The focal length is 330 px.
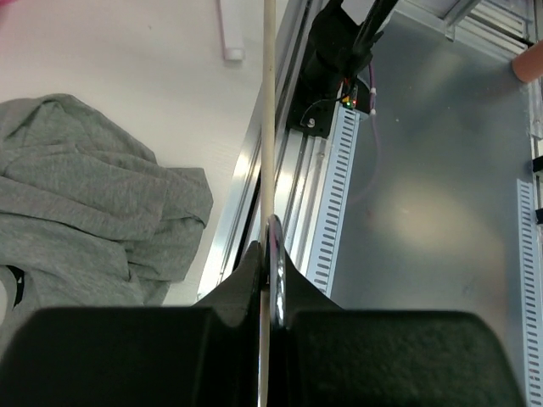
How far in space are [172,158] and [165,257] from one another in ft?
0.468

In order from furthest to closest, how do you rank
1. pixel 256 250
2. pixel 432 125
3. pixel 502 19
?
pixel 502 19
pixel 432 125
pixel 256 250

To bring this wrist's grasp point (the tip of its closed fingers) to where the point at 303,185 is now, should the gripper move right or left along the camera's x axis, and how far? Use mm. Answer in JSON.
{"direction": "right", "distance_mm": 47}

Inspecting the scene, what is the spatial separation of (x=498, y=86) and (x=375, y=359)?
0.845 metres

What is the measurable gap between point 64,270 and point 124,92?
0.268 meters

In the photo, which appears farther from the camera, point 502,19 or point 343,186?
point 502,19

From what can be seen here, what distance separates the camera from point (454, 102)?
633 millimetres

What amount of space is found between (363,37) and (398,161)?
8.98 inches

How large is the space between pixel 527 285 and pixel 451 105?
13.63 inches

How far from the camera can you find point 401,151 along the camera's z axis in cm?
56.0

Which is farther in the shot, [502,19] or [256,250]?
[502,19]

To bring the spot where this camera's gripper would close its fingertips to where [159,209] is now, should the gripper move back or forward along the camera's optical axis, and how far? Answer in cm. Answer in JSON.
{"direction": "forward", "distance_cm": 21.1}

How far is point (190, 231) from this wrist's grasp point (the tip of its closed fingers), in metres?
0.263

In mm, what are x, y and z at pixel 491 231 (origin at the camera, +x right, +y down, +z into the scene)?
(377, 42, 563)

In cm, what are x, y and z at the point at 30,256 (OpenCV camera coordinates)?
(-22.7, 4.7, 30.6)

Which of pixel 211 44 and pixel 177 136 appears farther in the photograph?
pixel 211 44

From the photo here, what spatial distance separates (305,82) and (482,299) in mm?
441

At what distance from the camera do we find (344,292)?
1.499 feet

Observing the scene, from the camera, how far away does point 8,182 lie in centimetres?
33.4

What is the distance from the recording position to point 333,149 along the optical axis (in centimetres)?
52.2

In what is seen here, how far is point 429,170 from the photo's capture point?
564 millimetres

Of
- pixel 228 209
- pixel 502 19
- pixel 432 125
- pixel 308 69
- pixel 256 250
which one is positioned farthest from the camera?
pixel 502 19

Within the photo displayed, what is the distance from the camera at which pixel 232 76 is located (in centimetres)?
51.3

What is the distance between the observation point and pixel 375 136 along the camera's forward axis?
1.815 ft

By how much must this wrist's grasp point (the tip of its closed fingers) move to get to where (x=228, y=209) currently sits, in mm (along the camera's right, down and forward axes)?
(-58, -16, 301)

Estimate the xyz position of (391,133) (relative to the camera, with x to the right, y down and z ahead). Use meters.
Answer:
(0.204, -0.125, 0.565)

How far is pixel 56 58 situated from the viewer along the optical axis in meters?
0.444
